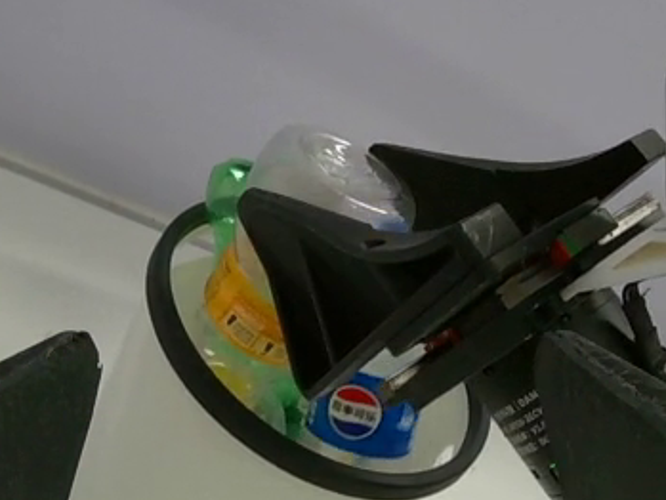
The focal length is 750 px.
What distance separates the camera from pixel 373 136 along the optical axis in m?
0.79

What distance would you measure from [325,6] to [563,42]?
0.24 m

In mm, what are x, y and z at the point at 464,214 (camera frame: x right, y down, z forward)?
(51, -14, 289)

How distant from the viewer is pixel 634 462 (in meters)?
0.10

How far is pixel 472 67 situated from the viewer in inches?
29.45

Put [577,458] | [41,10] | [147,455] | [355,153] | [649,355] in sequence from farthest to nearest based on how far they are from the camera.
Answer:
[41,10]
[147,455]
[355,153]
[649,355]
[577,458]

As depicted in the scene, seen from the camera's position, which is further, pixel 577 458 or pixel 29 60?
pixel 29 60

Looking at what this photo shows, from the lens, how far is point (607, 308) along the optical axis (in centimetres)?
21.8

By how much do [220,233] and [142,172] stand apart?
483mm

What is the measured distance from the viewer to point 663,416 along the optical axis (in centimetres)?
9.6

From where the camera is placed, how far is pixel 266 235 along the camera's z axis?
264 mm

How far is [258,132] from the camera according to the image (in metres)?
0.78

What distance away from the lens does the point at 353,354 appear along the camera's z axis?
0.23 meters

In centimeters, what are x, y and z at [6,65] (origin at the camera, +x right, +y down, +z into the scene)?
(-31.1, -17.5, 71.4)

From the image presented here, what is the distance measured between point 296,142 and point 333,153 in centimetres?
1.6

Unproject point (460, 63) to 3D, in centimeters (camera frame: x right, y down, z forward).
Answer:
(12.7, -18.5, 74.4)

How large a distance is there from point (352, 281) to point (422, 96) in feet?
1.83

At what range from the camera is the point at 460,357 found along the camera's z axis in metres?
0.22

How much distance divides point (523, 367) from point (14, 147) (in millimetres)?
685

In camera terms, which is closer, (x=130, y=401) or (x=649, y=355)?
(x=649, y=355)

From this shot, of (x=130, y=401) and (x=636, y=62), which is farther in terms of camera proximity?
(x=636, y=62)

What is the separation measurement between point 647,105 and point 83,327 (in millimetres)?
606

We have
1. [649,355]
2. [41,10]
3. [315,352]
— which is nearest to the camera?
[649,355]
